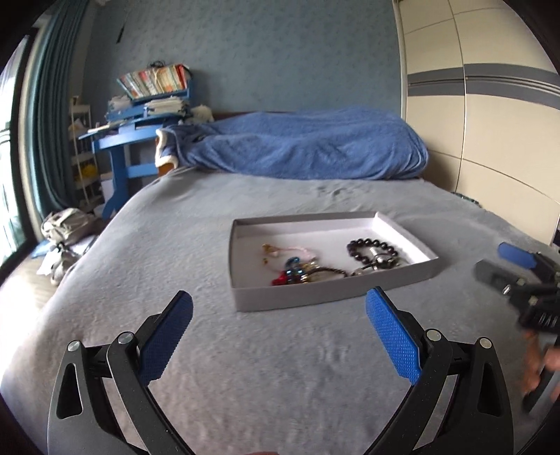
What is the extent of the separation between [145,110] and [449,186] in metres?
2.19

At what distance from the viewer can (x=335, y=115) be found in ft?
3.73

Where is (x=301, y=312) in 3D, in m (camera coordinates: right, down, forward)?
(0.024, 0.091, 0.229)

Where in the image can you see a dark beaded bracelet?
(373, 249)

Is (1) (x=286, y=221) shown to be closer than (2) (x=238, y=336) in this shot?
No

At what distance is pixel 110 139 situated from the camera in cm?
105.0

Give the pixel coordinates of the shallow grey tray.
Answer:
(315, 298)

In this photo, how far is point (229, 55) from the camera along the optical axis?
4.209 feet

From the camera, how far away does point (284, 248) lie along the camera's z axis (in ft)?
1.17

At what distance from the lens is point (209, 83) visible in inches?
53.91

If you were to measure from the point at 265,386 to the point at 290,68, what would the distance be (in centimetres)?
193.2

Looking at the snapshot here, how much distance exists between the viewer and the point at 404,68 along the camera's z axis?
4.606 ft

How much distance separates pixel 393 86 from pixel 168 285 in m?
2.32

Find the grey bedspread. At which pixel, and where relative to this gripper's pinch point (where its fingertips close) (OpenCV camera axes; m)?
(196, 245), offset (-0.146, -0.010, 0.228)

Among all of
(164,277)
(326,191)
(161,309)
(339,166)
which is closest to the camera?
(161,309)

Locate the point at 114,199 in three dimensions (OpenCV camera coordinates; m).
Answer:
(-1.361, -0.260, 1.377)

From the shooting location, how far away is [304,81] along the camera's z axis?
1466 millimetres

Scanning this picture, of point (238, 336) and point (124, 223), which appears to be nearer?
point (238, 336)

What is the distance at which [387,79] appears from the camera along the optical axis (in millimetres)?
1493

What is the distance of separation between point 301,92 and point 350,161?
1.00 metres
